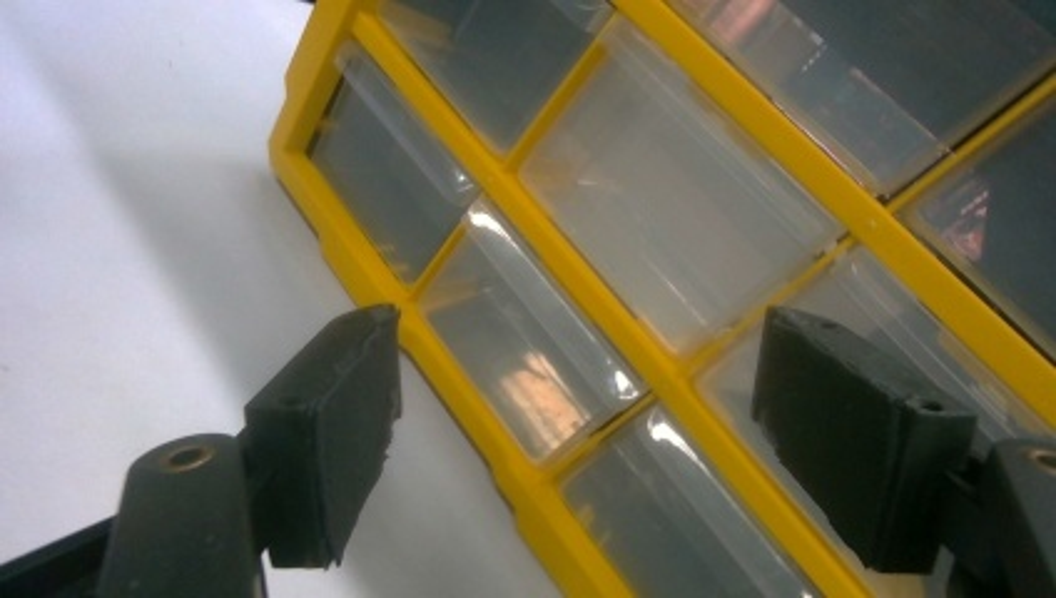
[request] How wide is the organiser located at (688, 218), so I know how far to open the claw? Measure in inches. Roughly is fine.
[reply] 3 inches.
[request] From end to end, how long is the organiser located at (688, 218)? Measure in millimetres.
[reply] 112 millimetres.
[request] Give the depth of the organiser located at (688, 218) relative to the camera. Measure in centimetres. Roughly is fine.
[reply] 22 centimetres.
